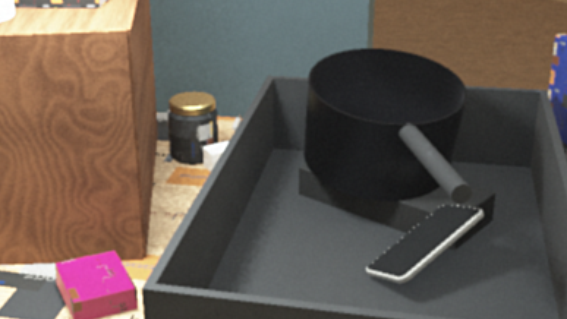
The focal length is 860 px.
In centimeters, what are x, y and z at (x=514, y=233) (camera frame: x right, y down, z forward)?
(28.9, 9.2, 111.4)

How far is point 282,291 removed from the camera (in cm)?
98.6

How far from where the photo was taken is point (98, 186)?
100.3 centimetres

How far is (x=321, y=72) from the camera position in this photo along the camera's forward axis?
116.6 cm

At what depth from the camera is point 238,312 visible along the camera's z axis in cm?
76.8

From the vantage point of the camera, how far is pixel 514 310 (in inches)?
37.75

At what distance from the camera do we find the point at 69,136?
3.192 feet

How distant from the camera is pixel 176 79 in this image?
96.53 inches

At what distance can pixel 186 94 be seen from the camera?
131.1cm

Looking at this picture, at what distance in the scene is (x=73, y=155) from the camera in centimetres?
98.3
